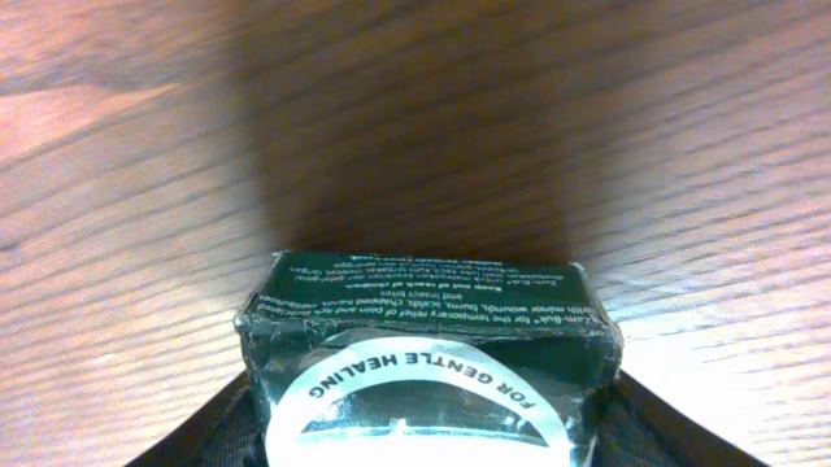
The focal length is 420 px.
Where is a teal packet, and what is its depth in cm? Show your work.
Position in the image: (436, 362)
Edges: (244, 358), (620, 358)
Span in pixels = 620 - 244 = 376 px
Real span ≈ 6.2 cm
Distance from the camera = focal length * real span / span in pixels = 420 * 6.2 / 376 = 6.9 cm
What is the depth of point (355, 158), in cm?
8.2
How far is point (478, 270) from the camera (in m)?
0.08
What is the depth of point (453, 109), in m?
0.08
